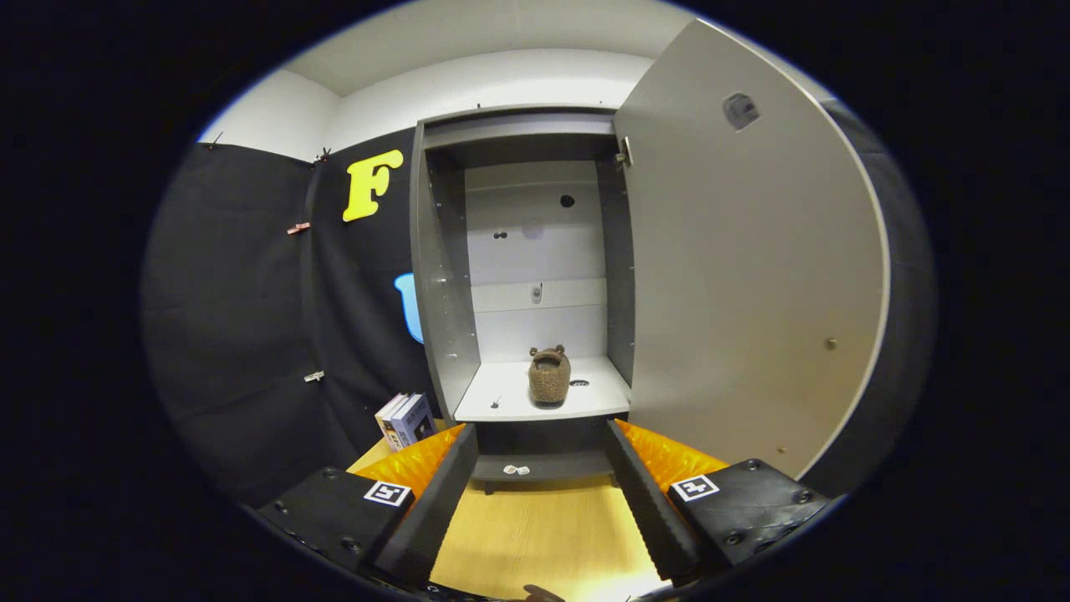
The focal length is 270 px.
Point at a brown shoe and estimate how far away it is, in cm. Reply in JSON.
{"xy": [549, 376], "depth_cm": 46.8}
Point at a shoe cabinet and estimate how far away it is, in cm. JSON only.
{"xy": [439, 275], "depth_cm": 45.2}
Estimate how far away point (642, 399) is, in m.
0.40
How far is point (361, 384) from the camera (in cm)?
82.2
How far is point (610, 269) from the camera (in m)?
0.62
